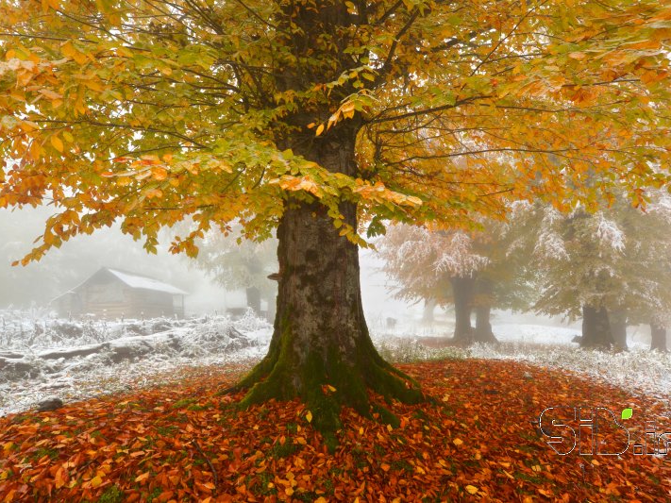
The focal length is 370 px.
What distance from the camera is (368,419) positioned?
14.0 feet

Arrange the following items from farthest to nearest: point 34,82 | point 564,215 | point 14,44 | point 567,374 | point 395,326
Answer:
1. point 395,326
2. point 564,215
3. point 567,374
4. point 14,44
5. point 34,82

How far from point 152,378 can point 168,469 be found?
6.54m

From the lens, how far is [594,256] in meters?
12.9

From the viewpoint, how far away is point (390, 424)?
4.23 metres

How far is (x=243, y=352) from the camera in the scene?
13.8 metres

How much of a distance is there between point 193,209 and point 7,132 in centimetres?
180

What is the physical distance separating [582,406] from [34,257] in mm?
7846

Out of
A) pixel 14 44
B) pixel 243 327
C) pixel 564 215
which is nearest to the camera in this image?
pixel 14 44

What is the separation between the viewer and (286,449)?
365 cm

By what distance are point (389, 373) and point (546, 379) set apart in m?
3.99

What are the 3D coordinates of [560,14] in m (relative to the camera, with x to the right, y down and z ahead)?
(2.18, -2.30, 3.56)

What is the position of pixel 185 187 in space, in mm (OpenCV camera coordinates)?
(-1869, -799, 4601)

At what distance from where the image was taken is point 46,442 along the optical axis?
137 inches

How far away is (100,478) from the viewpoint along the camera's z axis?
3.00 metres

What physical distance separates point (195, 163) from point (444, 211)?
407cm

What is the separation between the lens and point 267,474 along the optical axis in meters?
3.33

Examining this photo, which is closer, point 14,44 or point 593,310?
point 14,44

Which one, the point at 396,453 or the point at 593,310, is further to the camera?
the point at 593,310

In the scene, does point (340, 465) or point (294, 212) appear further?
point (294, 212)

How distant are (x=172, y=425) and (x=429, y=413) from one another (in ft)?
9.94

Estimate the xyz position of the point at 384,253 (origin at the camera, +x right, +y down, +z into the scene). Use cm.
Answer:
(248, 10, 1856)

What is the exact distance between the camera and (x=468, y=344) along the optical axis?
17.0 meters
